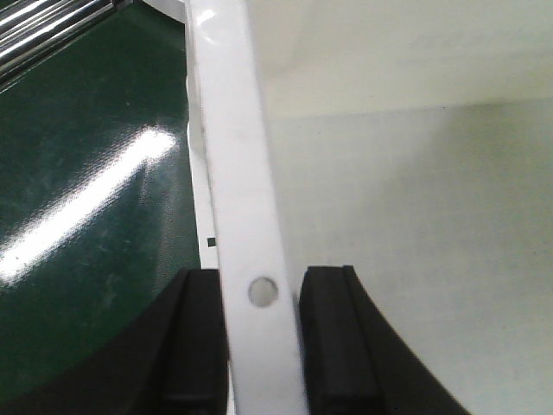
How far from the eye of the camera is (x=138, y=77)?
45.6 centimetres

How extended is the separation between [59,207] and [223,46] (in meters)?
0.344

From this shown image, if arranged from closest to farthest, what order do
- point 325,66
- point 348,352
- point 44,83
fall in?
1. point 348,352
2. point 325,66
3. point 44,83

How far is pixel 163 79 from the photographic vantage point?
458mm

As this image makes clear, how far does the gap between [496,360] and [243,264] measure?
297mm

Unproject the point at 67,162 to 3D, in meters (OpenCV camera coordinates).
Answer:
(-0.190, -0.024, 0.419)

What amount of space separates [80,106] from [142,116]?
0.061 metres

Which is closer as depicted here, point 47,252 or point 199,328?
point 199,328

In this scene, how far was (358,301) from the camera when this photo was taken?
0.091 meters

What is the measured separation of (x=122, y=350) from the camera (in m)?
0.075

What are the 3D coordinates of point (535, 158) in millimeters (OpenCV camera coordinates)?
(230, -24, 366)

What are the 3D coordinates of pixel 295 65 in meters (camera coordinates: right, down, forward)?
(0.020, -0.076, 0.267)

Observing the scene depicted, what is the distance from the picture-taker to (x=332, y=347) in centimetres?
7.8

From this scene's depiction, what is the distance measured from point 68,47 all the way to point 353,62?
32.8cm

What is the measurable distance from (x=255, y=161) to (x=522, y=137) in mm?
349

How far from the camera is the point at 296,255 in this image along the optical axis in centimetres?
32.9

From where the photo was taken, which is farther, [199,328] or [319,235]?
[319,235]

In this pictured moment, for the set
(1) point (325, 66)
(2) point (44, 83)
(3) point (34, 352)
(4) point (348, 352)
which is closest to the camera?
(4) point (348, 352)

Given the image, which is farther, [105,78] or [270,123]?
[105,78]

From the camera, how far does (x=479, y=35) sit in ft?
0.854

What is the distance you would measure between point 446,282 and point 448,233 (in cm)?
3.7

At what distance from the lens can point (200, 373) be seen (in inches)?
3.01

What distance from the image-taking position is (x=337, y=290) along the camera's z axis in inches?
3.66
